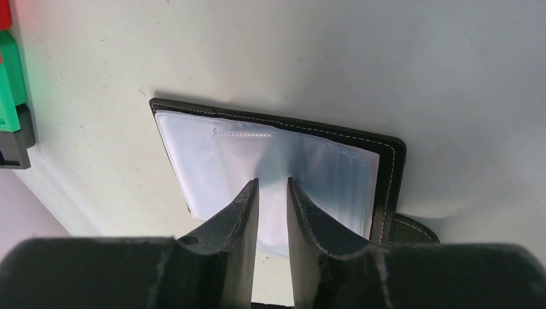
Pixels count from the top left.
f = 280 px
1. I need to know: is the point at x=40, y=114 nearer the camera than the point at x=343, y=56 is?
No
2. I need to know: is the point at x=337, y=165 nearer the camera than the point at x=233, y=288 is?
No
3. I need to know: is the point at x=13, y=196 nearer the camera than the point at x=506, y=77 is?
No
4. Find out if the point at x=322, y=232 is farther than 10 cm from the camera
No
